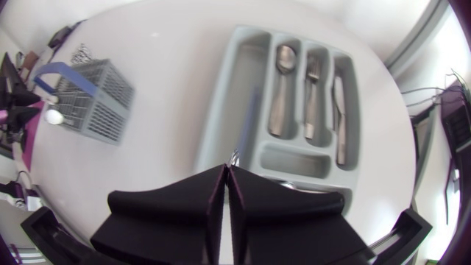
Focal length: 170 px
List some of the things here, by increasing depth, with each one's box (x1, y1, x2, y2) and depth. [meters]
1. gray cutlery basket: [49, 60, 135, 145]; 0.240 m
2. metal knife: [333, 76, 347, 165]; 0.319 m
3. metal fork: [305, 54, 321, 139]; 0.326 m
4. metal spoon: [269, 45, 297, 136]; 0.326 m
5. gray cutlery tray: [195, 26, 361, 214]; 0.349 m

